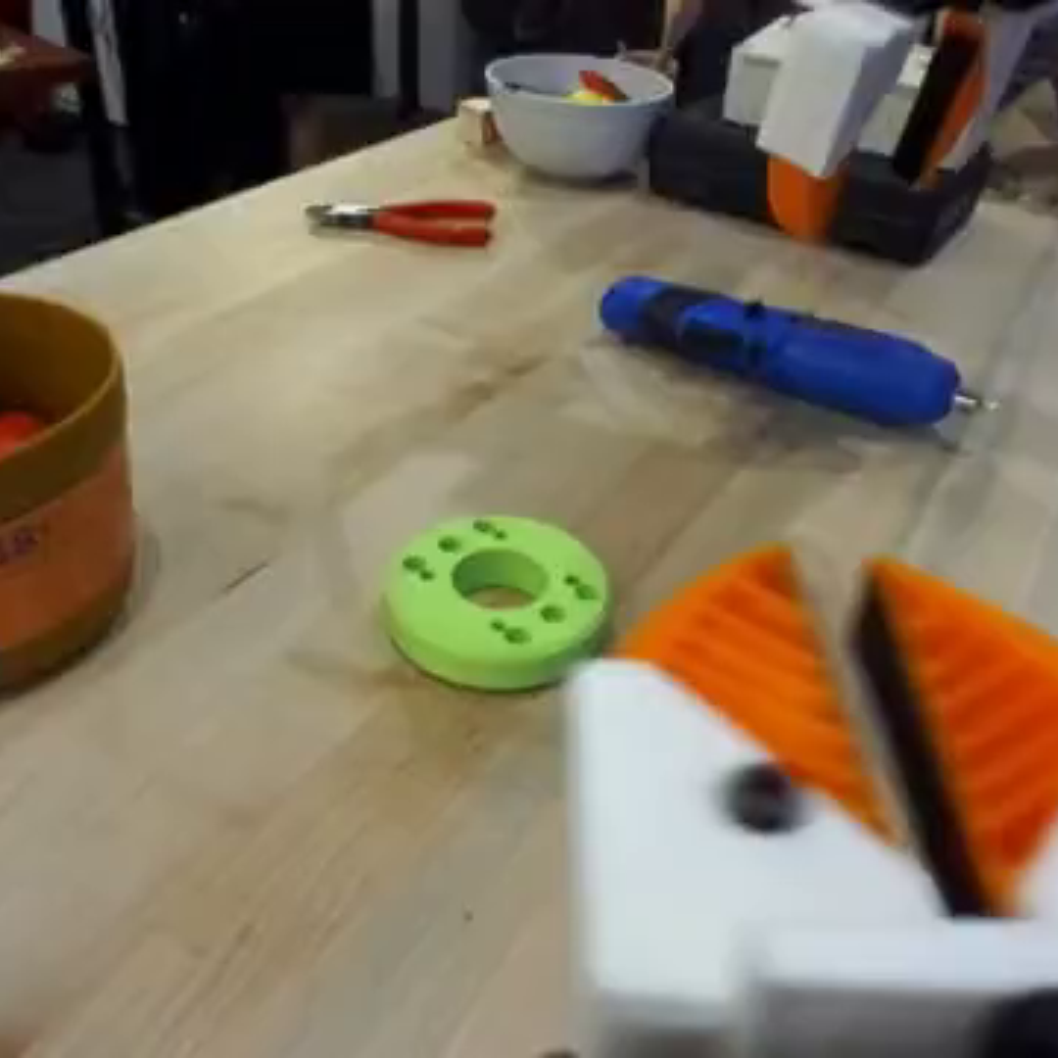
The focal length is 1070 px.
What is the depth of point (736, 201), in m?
0.826
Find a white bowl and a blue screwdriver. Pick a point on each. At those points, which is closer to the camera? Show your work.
White bowl: pixel (574, 142), depth ≈ 82.6 cm
Blue screwdriver: pixel (862, 371), depth ≈ 56.4 cm
Comparison: 56.4 < 82.6
Answer: blue screwdriver
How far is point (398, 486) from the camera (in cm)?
50.3
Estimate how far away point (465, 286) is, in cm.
69.3
